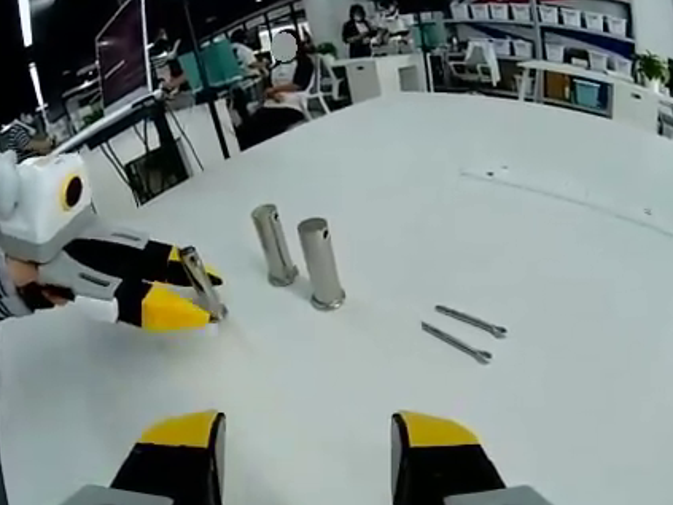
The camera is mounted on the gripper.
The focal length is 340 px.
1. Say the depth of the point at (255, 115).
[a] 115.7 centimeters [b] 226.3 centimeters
[b] 226.3 centimeters
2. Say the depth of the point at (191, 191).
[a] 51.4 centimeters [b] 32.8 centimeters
[a] 51.4 centimeters
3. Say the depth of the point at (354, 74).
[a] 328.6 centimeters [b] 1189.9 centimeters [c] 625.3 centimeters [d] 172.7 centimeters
[a] 328.6 centimeters
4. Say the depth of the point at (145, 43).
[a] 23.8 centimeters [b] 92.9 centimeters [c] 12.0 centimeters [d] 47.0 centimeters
[d] 47.0 centimeters
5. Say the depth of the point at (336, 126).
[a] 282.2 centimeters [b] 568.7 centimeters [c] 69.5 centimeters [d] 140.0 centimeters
[c] 69.5 centimeters
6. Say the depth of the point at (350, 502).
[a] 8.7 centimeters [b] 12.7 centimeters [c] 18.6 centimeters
[b] 12.7 centimeters
